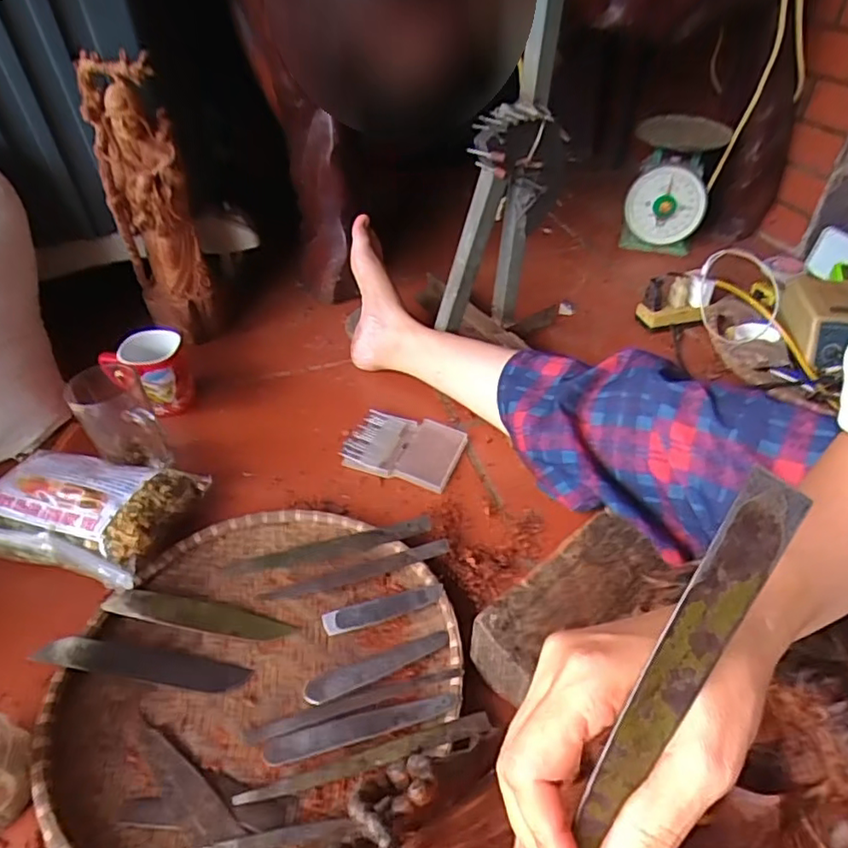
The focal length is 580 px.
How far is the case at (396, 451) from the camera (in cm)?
71.7
